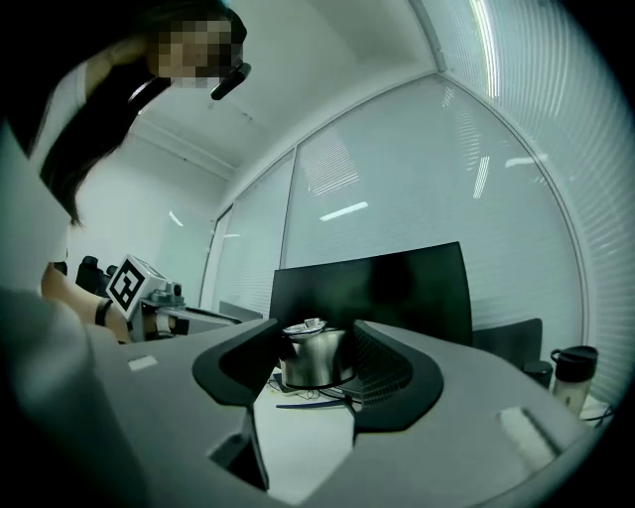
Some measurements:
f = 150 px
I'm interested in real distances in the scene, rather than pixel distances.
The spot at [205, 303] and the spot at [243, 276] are 1.261 metres apart.
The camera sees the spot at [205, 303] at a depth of 1.717 metres.
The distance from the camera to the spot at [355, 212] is 0.624 metres.
